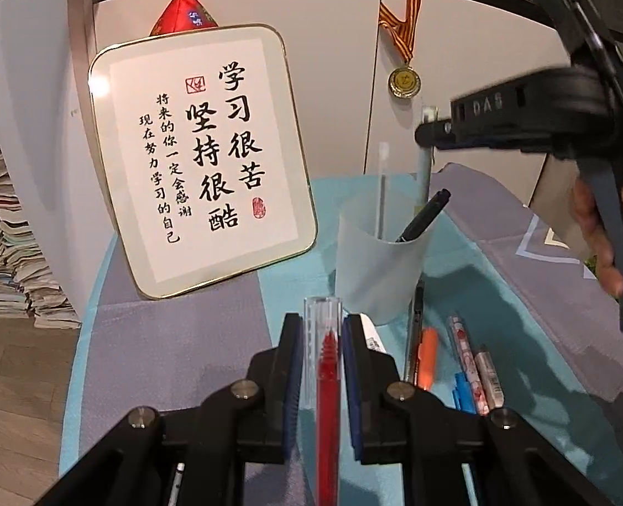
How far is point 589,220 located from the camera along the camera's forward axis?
0.12 meters

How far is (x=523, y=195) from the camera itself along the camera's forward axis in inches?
32.99

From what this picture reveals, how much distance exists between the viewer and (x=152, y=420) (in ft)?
0.21

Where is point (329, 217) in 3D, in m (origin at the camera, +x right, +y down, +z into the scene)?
(0.022, -0.043, 0.410)

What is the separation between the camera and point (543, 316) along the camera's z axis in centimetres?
28.7

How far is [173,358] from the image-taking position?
0.26 meters

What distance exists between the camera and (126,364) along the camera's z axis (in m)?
0.24

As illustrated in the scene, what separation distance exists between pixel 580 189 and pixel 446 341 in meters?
0.19

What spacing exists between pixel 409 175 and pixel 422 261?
27.6cm

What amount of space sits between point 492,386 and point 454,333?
6.4 cm

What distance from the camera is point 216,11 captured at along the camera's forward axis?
0.45 meters

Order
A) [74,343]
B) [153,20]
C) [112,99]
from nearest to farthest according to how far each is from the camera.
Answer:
[112,99]
[153,20]
[74,343]

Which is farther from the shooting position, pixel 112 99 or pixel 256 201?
pixel 256 201

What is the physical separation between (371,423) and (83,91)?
25.61 inches

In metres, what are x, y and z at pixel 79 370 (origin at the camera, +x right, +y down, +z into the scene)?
(-0.202, 0.104, 0.231)

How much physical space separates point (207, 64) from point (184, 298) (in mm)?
221

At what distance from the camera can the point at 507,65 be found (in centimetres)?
57.9

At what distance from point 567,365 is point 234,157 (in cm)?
37.5

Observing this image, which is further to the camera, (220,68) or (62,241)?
(62,241)

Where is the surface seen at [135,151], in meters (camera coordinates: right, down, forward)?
(-0.157, -0.088, 0.261)

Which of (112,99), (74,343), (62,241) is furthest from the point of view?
(74,343)

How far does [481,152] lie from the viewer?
0.72 meters

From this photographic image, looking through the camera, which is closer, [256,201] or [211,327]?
[211,327]
